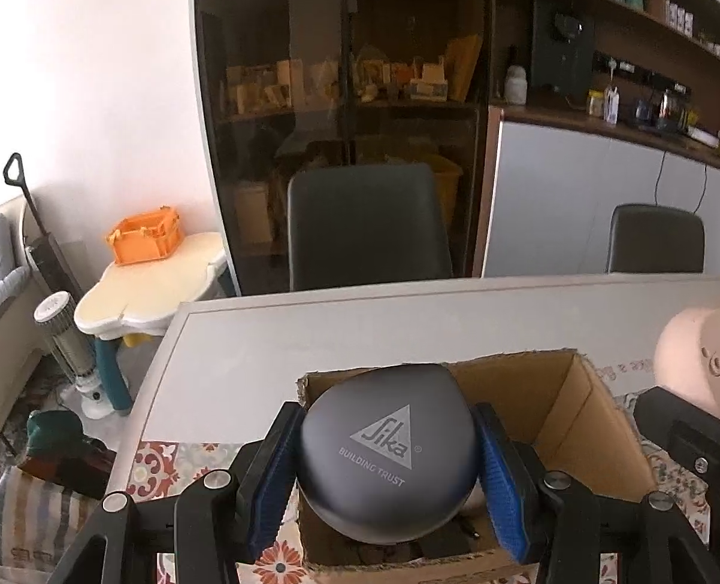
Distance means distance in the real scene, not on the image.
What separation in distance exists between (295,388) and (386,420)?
38.4cm

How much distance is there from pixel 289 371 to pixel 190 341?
188 millimetres

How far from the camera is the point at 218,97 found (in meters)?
0.959

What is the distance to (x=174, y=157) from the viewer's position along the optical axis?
132.4 cm

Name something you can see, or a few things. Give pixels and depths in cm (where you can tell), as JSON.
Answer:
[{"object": "open cardboard box", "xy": [565, 419], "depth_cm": 29.0}, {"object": "dark grey case", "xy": [388, 452], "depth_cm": 9.0}, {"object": "glass-fronted cabinet", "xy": [343, 66]}]

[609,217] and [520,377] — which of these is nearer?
[520,377]

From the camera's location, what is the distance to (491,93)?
934mm

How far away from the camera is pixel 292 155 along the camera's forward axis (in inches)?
45.06

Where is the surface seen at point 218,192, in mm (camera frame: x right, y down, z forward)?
(-452, -319, 1090)

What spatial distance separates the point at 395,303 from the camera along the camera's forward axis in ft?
1.962

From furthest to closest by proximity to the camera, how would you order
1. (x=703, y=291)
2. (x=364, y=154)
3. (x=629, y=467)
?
(x=364, y=154)
(x=703, y=291)
(x=629, y=467)

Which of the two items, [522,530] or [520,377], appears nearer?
[522,530]

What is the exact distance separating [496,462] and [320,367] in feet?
1.382

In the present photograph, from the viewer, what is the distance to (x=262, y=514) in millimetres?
69

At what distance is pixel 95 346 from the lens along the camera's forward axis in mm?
1130

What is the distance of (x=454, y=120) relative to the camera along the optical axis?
3.596 ft

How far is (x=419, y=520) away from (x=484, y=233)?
3.719 ft

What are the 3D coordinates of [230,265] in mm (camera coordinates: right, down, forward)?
(-449, -96, 1228)
